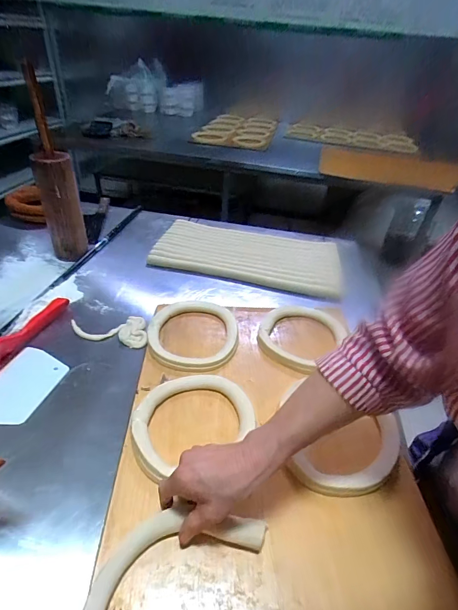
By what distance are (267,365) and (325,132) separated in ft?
8.168

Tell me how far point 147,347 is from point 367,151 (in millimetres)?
2129

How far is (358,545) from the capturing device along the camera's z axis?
1.320 feet

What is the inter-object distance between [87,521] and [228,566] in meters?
0.178

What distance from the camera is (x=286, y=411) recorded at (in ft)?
1.243

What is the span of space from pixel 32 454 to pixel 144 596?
0.236 metres

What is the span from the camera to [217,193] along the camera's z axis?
214.6 cm

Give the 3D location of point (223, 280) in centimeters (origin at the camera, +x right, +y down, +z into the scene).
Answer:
(-1.3, -5.9, 82.5)

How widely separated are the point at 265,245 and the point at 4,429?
0.742 m

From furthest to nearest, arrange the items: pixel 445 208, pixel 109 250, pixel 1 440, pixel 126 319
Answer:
pixel 445 208, pixel 109 250, pixel 126 319, pixel 1 440

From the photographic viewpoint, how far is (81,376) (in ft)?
1.886

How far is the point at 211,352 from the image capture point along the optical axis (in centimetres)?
62.8

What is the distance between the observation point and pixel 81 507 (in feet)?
1.379

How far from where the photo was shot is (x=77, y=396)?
548mm

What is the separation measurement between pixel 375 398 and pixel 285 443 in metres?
0.106

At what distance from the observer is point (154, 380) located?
1.877ft

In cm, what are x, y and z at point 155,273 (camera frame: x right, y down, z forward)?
(-18.1, -7.9, 83.4)

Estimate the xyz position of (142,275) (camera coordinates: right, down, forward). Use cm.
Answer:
(-21.1, -7.1, 82.3)

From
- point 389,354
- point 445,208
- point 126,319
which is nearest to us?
point 389,354

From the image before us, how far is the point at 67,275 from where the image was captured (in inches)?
31.44

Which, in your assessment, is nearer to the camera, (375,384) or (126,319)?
(375,384)

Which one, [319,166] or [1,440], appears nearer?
[1,440]

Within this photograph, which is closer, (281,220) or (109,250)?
(109,250)
